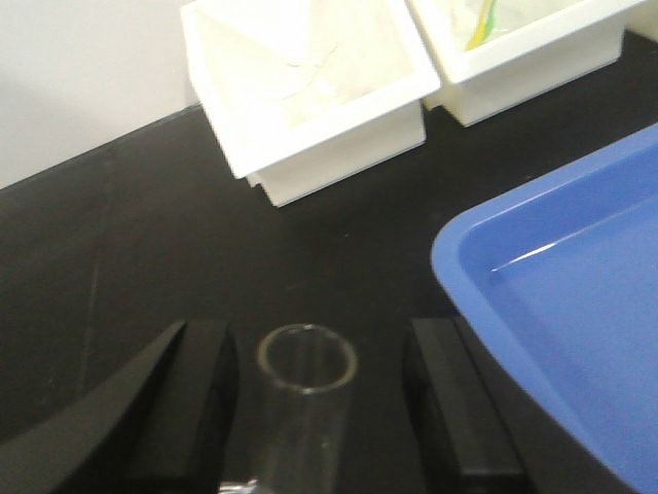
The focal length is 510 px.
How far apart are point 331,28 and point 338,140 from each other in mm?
167

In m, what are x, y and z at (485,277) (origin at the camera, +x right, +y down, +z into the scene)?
(0.093, 0.028, 0.271)

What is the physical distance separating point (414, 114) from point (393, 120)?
0.017 metres

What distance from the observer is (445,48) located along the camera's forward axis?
0.330 metres

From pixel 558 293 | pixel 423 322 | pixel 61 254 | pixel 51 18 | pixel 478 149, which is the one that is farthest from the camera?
pixel 51 18

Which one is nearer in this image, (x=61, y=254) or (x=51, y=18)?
(x=61, y=254)

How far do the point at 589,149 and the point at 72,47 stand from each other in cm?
49.7

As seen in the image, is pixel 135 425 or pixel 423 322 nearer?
pixel 135 425

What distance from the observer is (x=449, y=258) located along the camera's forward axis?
0.841 ft

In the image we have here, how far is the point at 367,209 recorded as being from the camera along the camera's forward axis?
0.354 meters

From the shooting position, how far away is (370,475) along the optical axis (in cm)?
22.4

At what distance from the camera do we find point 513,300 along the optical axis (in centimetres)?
26.0

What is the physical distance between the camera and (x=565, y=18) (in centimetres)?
32.9

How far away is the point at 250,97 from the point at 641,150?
0.280 m

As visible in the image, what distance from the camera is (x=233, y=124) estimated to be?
34.3 cm

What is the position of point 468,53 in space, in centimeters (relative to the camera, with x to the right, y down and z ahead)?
(10.2, -11.2, 33.1)

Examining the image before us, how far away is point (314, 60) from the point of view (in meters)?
0.501

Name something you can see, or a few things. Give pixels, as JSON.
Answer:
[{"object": "slim clear glass test tube", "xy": [305, 422]}]
